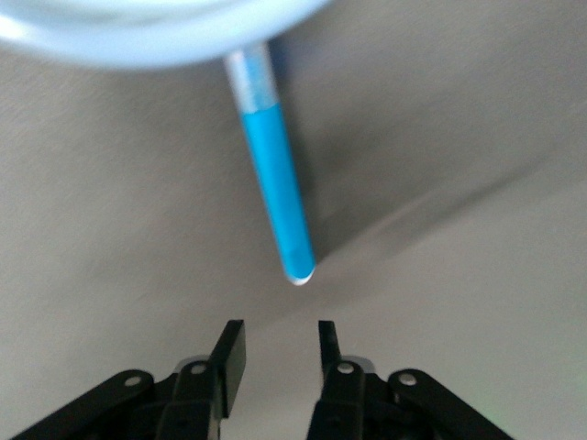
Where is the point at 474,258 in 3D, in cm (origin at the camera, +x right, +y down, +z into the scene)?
(10.5, 2.2, 20.8)

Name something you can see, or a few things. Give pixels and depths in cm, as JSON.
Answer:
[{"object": "marker", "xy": [275, 197], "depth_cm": 16.4}]

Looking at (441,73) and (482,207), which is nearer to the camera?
(441,73)

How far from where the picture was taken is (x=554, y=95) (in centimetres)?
15.4

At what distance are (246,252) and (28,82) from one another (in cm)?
12.3

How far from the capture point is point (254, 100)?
0.462 feet

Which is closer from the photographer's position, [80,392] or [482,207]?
[482,207]

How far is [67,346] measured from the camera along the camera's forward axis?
243 millimetres

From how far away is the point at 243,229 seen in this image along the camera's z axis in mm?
190

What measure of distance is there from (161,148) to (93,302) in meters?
0.12

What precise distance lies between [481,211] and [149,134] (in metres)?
0.17

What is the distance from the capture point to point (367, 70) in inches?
5.70

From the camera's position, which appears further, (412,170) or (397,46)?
(412,170)

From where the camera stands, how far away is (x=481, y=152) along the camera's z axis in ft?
0.55

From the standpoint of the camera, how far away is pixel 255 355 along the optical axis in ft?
0.84

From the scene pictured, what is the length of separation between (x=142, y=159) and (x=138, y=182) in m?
0.01

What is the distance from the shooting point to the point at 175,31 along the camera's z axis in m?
0.13

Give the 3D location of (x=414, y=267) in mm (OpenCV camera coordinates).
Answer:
(70, 27, 211)
